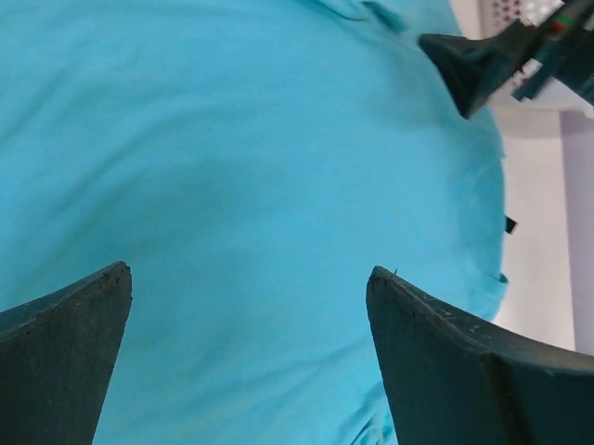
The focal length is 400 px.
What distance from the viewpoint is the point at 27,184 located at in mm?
202

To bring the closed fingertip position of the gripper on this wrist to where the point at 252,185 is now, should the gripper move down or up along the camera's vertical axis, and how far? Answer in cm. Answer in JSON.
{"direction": "up", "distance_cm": 4.5}

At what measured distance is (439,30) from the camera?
1.453ft

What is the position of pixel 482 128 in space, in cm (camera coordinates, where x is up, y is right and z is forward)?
(10.9, 21.4, 48.2)

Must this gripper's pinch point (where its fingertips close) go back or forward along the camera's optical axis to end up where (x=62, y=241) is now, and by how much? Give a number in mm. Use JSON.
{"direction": "forward", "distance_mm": 63}

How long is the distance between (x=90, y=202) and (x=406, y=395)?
19.4cm

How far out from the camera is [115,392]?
227 mm

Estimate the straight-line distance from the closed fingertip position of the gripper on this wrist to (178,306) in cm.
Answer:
12.5

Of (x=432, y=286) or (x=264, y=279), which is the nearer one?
(x=264, y=279)

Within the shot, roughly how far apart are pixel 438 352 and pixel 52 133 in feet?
0.719

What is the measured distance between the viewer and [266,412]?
29.4 cm

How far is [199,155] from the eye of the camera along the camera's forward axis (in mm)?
265

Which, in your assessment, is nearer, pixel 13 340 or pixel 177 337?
pixel 13 340

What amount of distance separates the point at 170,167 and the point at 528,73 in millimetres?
266

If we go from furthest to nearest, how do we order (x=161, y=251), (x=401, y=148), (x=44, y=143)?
1. (x=401, y=148)
2. (x=161, y=251)
3. (x=44, y=143)

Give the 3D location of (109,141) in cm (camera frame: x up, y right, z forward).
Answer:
(4.8, -11.1, 22.9)

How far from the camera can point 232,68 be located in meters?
0.282

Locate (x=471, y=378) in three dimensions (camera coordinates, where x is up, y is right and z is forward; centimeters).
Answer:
(-2.9, 3.2, 7.7)

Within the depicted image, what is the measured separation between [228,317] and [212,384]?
4.6 centimetres

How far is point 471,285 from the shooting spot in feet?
1.534

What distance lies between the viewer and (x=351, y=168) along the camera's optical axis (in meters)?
0.355

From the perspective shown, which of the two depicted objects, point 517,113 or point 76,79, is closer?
point 76,79

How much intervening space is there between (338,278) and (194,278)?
0.431ft

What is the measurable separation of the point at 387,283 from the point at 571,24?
0.210 m

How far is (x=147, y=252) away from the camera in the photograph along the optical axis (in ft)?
0.790

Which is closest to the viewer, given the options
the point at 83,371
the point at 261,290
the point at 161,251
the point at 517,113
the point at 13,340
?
the point at 13,340

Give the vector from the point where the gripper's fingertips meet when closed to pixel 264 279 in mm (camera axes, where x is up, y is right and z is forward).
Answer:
(-24, -6, 147)
